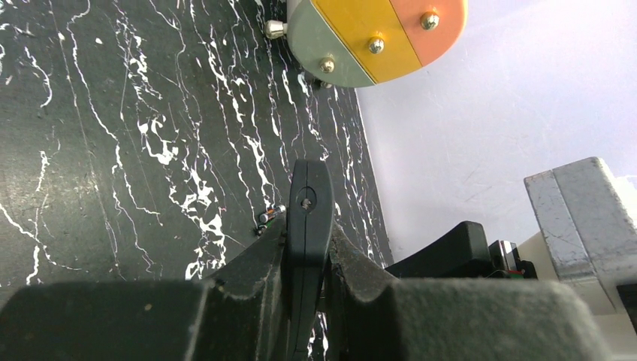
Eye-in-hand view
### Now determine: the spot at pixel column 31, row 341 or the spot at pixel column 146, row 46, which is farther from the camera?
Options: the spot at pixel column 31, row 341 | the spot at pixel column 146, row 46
the spot at pixel column 146, row 46

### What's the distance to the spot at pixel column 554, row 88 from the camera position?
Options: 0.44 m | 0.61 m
0.61 m

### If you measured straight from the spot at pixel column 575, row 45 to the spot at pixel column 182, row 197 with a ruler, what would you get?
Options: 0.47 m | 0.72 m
0.72 m

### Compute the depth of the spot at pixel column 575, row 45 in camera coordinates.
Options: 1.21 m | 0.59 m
0.59 m

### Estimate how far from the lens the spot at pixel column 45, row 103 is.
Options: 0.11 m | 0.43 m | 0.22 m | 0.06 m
0.22 m

